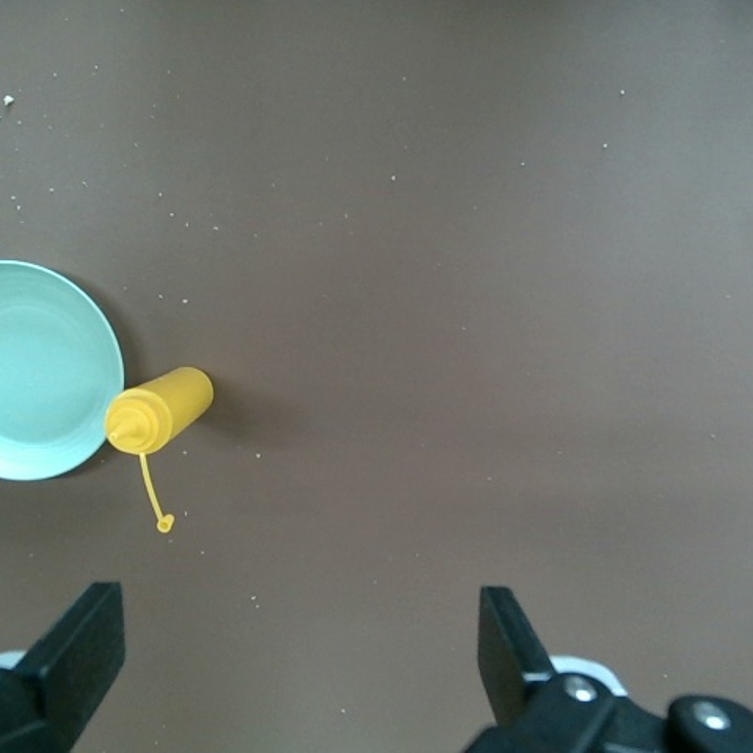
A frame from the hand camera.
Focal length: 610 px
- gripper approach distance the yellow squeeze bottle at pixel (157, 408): 26.6 cm
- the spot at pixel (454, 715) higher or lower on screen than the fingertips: lower
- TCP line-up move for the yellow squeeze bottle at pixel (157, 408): left by 12.0 cm, then up by 0.9 cm
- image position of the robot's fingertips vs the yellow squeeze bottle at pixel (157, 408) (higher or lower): lower
